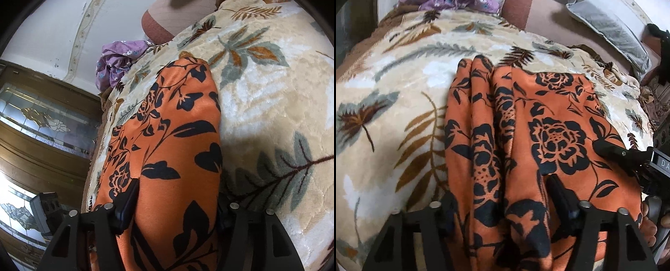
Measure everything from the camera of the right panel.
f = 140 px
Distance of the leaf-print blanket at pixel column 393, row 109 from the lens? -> Depth: 145 millimetres.
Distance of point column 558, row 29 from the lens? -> Depth: 422 millimetres.
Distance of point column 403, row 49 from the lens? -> Depth: 225 millimetres.
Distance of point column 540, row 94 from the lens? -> Depth: 177 millimetres.
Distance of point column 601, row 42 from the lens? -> Depth: 419 millimetres.
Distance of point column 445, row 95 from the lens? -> Depth: 184 millimetres.
